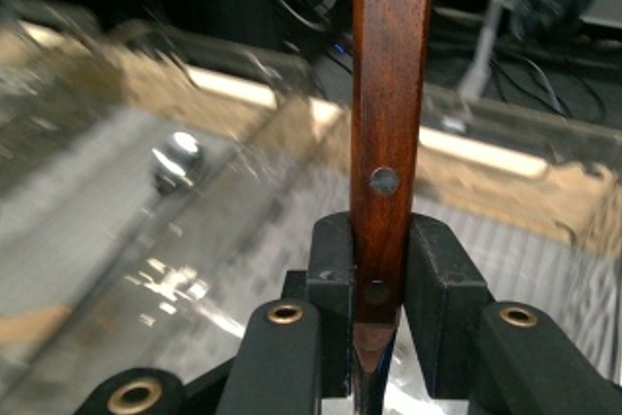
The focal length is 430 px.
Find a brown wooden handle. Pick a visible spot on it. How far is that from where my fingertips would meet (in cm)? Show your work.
Where the fingertips would meet: pixel (368, 241), depth ~ 11.2 cm
Brown wooden handle: pixel (390, 6), depth ~ 7.4 cm
Ahead = object depth - fingertip depth = 7.4 - 11.2 = -3.8 cm
Right of the fingertips ~ 0.1 cm
Down from the fingertips ~ -4.3 cm
Straight-line distance = sqrt(ahead**2 + right**2 + down**2) = sqrt((-3.8)**2 + 0.1**2 + (-4.3)**2) = 5.7 cm
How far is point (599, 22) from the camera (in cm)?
141.5
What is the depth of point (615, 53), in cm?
158.3
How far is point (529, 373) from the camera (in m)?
0.055
